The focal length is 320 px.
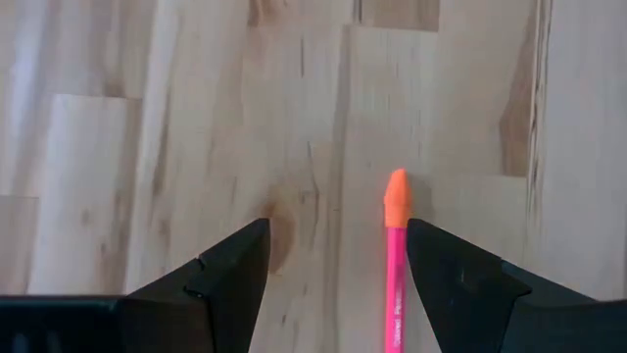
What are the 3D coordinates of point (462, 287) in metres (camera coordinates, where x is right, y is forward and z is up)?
(0.035, 0.075, -0.026)

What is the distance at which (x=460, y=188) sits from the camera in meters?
0.139

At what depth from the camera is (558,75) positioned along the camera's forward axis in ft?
0.456

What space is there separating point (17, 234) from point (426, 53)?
0.205 meters

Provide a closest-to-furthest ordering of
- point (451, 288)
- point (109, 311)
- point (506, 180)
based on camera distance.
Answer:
1. point (109, 311)
2. point (451, 288)
3. point (506, 180)

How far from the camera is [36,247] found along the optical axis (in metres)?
0.145

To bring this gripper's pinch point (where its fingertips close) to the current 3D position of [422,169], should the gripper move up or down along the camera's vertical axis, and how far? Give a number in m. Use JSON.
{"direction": "up", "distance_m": 0.024}

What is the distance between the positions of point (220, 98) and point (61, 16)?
8.7 centimetres

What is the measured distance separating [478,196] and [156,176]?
14.4cm

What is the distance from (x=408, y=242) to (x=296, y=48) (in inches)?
3.84

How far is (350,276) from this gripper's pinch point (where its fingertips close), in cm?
3.8

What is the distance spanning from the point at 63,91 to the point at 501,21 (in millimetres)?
204

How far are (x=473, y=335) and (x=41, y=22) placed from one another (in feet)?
0.699

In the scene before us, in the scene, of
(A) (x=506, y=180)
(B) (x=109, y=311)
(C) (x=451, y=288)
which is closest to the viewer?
(B) (x=109, y=311)

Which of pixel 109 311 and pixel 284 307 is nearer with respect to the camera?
pixel 109 311

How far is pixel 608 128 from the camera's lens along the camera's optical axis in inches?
5.41

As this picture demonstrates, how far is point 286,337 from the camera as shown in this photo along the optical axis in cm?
13.9

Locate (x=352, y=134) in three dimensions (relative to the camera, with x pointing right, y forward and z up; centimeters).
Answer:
(1.6, 14.2, 2.0)

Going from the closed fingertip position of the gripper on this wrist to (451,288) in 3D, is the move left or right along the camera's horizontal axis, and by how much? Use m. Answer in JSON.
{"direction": "right", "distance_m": 0.024}

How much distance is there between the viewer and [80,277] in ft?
0.471

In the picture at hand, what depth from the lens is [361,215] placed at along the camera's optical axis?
0.459 ft

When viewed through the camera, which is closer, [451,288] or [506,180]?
[451,288]

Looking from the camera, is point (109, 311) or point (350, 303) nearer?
point (109, 311)

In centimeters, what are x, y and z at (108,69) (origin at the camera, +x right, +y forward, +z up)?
(-9.7, 14.7, 5.2)

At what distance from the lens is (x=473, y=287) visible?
0.071m

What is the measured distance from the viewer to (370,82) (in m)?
0.142

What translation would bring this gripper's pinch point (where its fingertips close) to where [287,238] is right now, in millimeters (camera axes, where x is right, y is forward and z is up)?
(-23, 31, -7)
